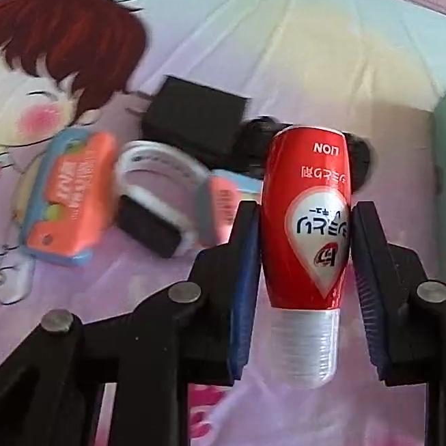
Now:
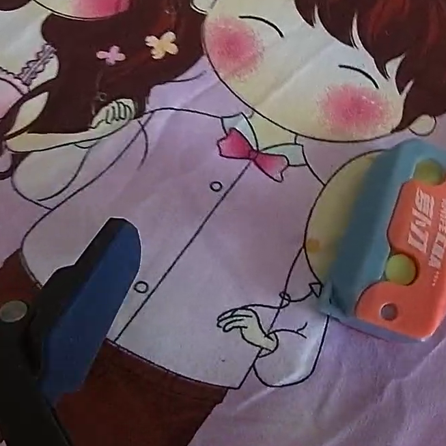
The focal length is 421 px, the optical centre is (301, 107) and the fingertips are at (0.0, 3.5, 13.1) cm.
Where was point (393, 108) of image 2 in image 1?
[67, 111]
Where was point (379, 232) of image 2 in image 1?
[39, 193]
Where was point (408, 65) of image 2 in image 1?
[82, 77]
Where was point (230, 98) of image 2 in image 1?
out of view
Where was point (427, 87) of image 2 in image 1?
[94, 88]
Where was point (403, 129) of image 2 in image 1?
[74, 123]
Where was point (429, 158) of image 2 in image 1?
[75, 138]
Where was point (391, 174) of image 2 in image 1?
[49, 155]
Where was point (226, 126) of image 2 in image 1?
out of view
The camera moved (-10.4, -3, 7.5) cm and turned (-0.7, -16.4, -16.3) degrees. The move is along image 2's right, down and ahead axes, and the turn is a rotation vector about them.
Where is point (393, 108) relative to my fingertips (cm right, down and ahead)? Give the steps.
In image 1: (67, 111)
Lens distortion: too large to triangulate
Depth by eye: about 17.2 cm
Right of the camera = (x - centre x) * depth / focal length = (393 - 301) * 17.2 / 421 = 3.8 cm
Down from the camera = (y - centre y) * depth / focal length = (108 - 107) * 17.2 / 421 = 0.0 cm
Offset = (right, down, depth) - fingertips = (3.8, 0.0, 17.2) - (0.0, 3.5, 13.1) = (3.8, -3.5, 4.1) cm
Would the fingertips close on that exact spot? no
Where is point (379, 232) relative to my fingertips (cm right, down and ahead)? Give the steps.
In image 1: (39, 193)
Lens distortion: too large to triangulate
Depth by eye: about 12.6 cm
Right of the camera: about 2.4 cm
Down from the camera: about 3.9 cm
Offset = (right, down, depth) - fingertips = (2.4, 3.9, 12.6) - (0.0, 3.5, 13.1) = (2.4, 0.4, -0.5) cm
Would the fingertips close on that exact spot? maybe
